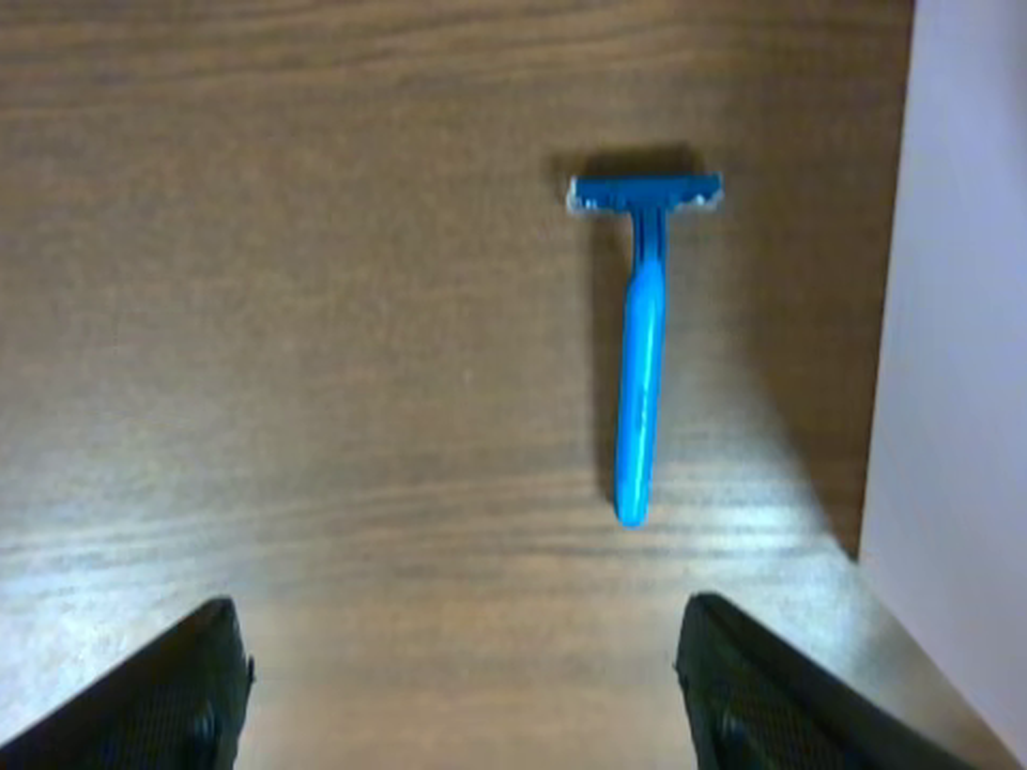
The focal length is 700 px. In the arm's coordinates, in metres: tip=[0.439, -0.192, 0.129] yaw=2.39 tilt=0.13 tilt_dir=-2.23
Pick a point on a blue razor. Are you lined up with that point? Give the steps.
Blue razor: pixel (642, 195)
Spot straight below the gripper: (472, 354)
Error right in the image: about 0.048 m
Error up in the image: about 0.051 m
Image right, in the arm's axes = (cos(yaw), sin(yaw)) = (cos(2.39), sin(2.39)) = (-0.731, 0.683)
Image up, in the arm's axes = (-sin(yaw), cos(yaw)) = (-0.683, -0.731)
Move = error right * image right + error up * image up = 0.048 * (-0.731, 0.683) + 0.051 * (-0.683, -0.731) = (-0.070, -0.004) m
New position = tip + move = (0.439, -0.192) + (-0.070, -0.004) = (0.369, -0.196) m
Distance to move = sqrt((-0.070)^2 + (-0.004)^2) = 0.070 m
Lined up (within 0.02 m)? 0.070 >= 0.02, so no
